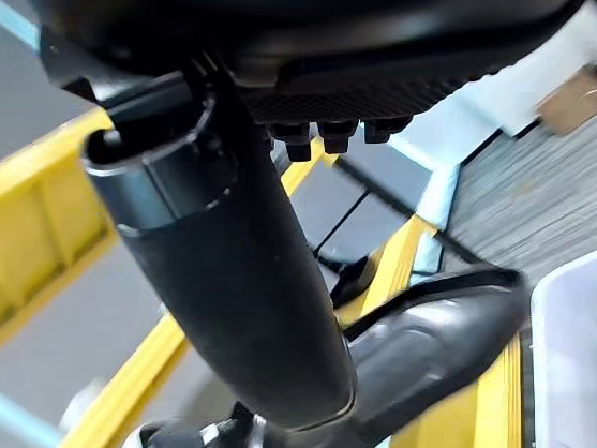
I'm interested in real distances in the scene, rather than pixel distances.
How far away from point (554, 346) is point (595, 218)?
908 mm

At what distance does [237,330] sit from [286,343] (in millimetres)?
14

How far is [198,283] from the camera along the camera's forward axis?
0.217ft

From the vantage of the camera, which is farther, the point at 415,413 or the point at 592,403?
the point at 592,403

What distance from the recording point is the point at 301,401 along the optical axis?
9.3cm

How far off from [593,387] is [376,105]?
59.7 cm

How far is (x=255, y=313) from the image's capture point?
0.074 metres

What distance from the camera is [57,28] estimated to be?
0.046 metres

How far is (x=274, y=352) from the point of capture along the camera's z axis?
8.1cm

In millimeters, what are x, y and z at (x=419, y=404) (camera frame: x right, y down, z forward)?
(65, 96, 167)

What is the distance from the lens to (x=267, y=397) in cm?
8.8

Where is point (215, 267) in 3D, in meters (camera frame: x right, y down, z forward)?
(-0.017, 0.009, 0.065)

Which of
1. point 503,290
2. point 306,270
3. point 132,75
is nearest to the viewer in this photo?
point 132,75

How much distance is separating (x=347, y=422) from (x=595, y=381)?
0.481m

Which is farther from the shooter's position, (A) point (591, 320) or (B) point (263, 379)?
(A) point (591, 320)

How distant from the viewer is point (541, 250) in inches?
48.45

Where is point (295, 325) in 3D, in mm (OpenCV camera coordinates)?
(-1, 25, 80)

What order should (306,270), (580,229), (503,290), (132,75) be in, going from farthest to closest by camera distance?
(580,229), (503,290), (306,270), (132,75)

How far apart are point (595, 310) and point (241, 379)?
2.008 ft

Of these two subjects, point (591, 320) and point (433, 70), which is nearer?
point (433, 70)

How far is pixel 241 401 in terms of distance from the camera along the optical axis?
8.9 cm

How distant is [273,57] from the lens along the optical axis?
5.2 centimetres

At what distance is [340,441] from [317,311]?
148 mm
